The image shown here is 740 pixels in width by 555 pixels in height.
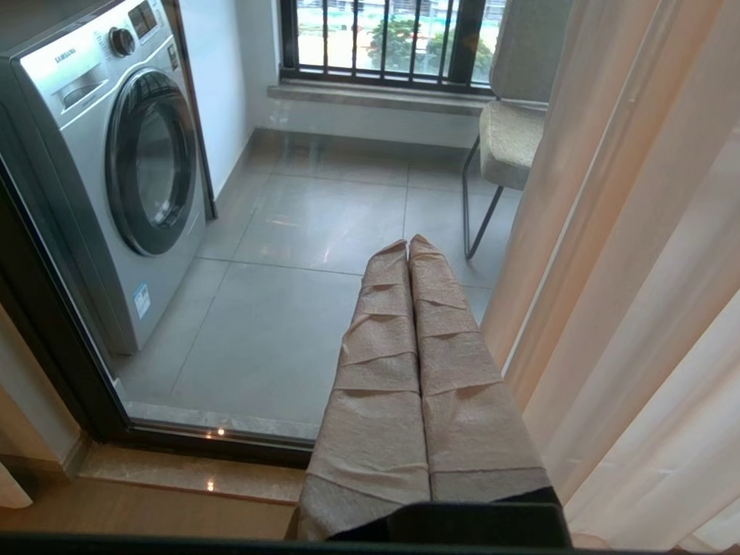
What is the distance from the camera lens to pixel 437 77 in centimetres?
165.2

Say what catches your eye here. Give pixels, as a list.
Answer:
- washing machine (117, 154)
- stone sill (195, 469)

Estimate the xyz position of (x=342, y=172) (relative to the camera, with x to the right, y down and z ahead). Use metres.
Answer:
(-0.088, -0.355, 1.709)

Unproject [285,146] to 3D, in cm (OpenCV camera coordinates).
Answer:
(-29.7, -46.4, 179.2)

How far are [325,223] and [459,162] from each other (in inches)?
21.35

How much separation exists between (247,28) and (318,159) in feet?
1.527

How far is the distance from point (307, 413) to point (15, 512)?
61.3cm

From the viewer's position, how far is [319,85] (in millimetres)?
1697

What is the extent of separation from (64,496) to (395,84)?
1477mm

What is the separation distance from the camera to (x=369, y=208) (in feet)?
5.215

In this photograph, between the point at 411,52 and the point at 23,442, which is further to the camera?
the point at 411,52

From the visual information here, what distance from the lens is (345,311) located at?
1309mm

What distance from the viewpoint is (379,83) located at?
169.2cm

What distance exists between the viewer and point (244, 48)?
1603mm

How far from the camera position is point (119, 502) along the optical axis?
1.020m

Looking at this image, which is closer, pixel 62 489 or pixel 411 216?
pixel 62 489

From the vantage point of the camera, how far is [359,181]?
5.504 feet
